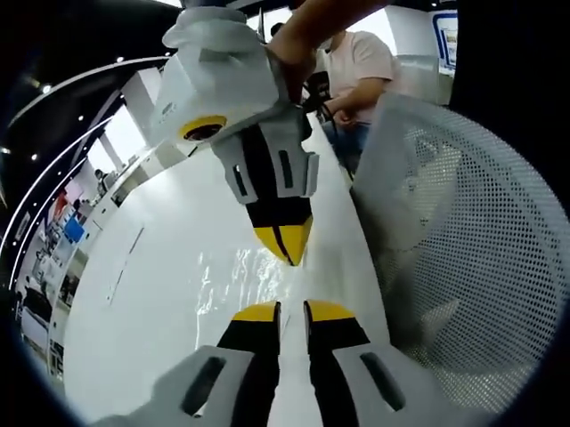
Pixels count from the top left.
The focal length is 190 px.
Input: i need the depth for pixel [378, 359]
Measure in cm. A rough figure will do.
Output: 5 centimetres
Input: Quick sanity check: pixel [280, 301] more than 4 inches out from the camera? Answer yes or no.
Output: Yes
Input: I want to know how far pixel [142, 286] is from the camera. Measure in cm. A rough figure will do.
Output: 29 centimetres
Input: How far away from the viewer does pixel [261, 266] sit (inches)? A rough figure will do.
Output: 10 inches
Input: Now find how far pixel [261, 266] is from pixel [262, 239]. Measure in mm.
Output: 84 millimetres
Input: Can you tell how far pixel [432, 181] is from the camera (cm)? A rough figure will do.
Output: 14 centimetres
